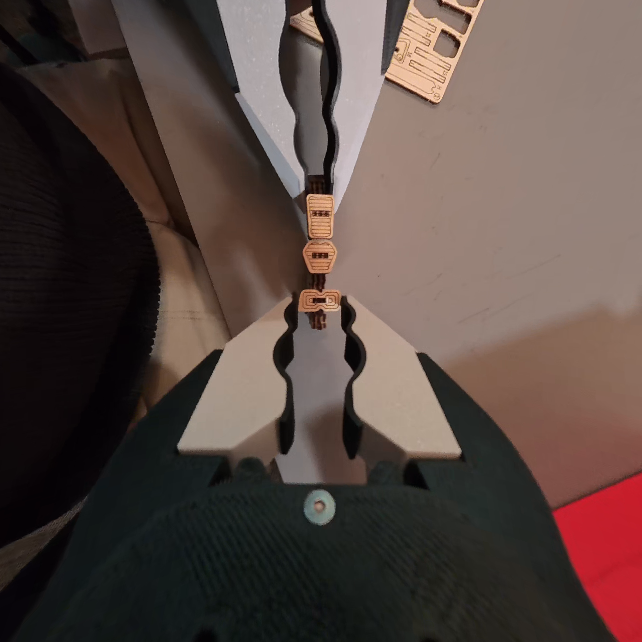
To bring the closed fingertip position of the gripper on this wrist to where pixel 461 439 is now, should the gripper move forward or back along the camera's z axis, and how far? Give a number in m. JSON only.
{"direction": "back", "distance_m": 0.087}

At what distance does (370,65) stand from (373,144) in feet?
0.26

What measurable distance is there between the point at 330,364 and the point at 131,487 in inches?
5.74

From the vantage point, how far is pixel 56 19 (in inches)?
31.19

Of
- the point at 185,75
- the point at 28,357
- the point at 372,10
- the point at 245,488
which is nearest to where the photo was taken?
the point at 245,488

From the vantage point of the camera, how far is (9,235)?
0.14 m

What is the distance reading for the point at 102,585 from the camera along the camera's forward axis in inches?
1.61

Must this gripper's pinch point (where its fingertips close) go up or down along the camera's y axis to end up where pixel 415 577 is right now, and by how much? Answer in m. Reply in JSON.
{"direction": "down", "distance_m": 0.054}

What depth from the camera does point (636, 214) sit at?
0.21 metres

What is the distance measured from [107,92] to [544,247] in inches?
15.91

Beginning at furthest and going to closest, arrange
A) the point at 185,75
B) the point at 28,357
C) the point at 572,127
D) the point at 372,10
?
the point at 572,127
the point at 185,75
the point at 28,357
the point at 372,10

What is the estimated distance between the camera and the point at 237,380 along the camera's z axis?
0.08m

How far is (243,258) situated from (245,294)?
0.082 ft

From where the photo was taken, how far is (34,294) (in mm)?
150

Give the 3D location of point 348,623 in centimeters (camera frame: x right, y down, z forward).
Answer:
(0.4, 4.2, 3.8)

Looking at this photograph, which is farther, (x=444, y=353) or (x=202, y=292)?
(x=202, y=292)

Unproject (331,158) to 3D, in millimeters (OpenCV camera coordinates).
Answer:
(5, -82, 136)

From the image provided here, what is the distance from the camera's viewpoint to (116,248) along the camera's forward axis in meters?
0.20

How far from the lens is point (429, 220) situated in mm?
197

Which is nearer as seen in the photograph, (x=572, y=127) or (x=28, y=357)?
(x=28, y=357)

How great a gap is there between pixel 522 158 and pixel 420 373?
0.709 feet

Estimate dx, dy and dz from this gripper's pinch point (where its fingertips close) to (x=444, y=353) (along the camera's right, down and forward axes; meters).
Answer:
(0.093, 0.039, 0.049)

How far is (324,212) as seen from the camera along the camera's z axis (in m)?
0.15

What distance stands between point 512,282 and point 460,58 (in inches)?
6.53

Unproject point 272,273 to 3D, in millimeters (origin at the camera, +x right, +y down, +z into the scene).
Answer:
(-34, -33, 188)

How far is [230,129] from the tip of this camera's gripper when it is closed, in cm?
13.3

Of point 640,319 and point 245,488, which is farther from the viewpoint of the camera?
point 640,319
